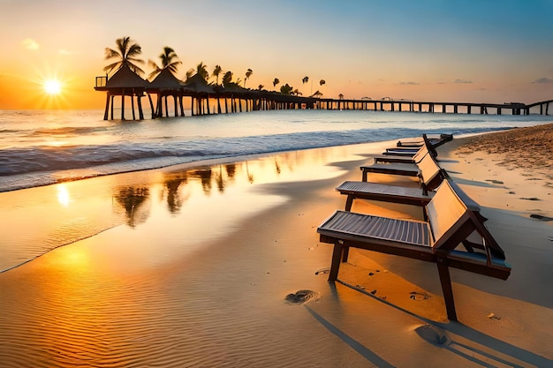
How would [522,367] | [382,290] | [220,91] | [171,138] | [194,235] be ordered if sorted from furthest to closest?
[220,91] → [171,138] → [194,235] → [382,290] → [522,367]

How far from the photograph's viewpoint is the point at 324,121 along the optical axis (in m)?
62.5

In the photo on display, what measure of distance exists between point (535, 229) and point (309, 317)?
11.5 feet

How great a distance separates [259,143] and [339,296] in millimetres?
18171

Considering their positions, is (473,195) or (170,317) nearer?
(170,317)

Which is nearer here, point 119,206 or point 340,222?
point 340,222

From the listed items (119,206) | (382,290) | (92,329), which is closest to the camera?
(92,329)

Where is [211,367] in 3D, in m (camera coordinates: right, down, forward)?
(-0.40, 1.14, 2.38)

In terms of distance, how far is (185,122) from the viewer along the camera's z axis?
52.3 meters

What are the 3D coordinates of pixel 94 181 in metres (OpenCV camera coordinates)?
(-4.65, -0.07, 9.80)

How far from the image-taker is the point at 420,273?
3.70m

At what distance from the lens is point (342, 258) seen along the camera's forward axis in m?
4.08

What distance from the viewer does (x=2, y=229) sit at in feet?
17.9

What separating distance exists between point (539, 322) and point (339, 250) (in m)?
1.54

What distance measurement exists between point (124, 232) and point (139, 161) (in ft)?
31.4

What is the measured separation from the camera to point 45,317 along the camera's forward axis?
3.01 metres

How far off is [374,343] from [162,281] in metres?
2.05

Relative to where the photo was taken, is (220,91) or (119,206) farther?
(220,91)

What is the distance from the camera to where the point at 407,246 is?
9.61ft

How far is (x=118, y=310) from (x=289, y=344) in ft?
4.79

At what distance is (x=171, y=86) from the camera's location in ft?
174

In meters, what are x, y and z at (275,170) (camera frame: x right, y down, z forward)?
(-0.04, -0.39, 11.15)

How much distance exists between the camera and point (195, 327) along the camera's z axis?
2.82 m
